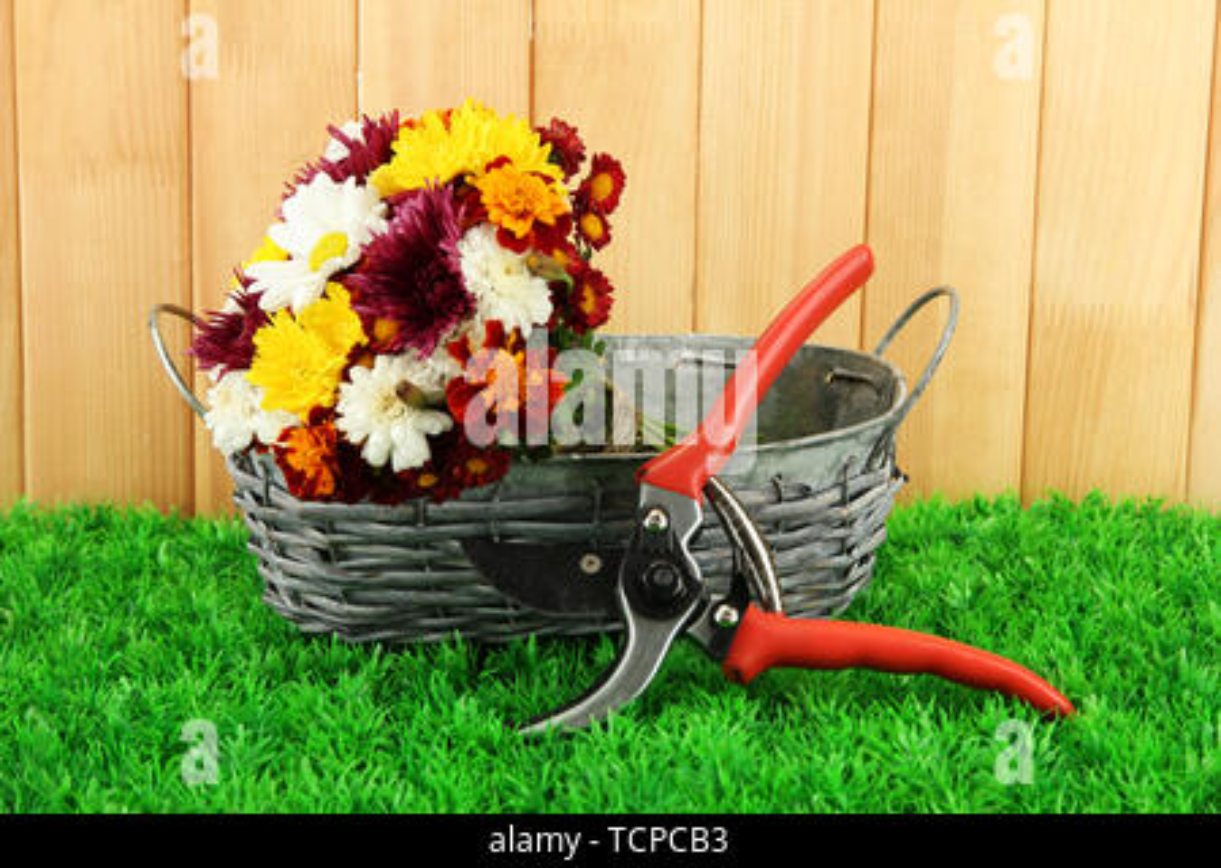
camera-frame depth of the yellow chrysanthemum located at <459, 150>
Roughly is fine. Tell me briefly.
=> About 650 mm.
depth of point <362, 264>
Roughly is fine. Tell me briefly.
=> About 650 mm.
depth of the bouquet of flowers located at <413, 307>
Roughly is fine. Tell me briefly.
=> About 631 mm.
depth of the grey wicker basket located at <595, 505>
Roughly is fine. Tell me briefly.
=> About 655 mm.
